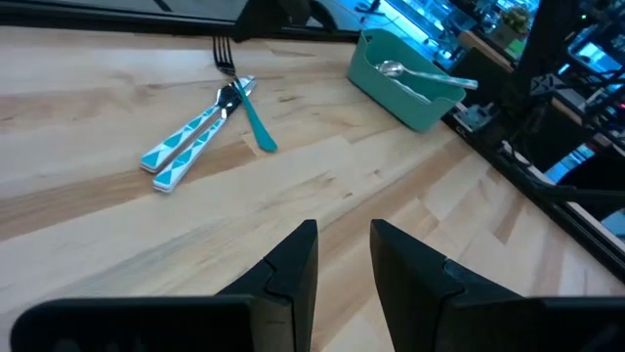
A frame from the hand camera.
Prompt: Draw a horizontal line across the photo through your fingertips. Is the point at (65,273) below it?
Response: Yes

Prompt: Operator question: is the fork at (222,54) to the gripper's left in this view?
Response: Yes

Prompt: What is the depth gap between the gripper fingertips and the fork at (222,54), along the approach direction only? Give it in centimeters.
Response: 37 cm

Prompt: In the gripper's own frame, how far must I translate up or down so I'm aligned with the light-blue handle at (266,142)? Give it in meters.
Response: 0.03 m down

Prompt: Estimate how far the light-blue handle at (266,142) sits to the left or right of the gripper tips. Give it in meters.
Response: 0.07 m to the left

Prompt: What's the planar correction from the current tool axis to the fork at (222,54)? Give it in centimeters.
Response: 14 cm to the left, 7 cm up

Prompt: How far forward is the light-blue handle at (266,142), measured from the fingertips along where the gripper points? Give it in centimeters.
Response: 25 cm

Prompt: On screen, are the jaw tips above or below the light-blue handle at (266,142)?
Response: Below

